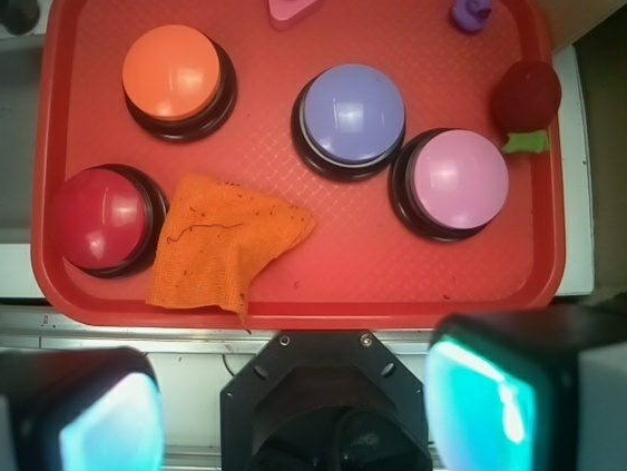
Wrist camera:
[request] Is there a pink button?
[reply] Yes, there is.
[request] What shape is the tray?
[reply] The tray is a rectangle with rounded corners.
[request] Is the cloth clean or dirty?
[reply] The cloth is dirty, with dark specks on it.
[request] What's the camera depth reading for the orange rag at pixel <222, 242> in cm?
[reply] 25.9
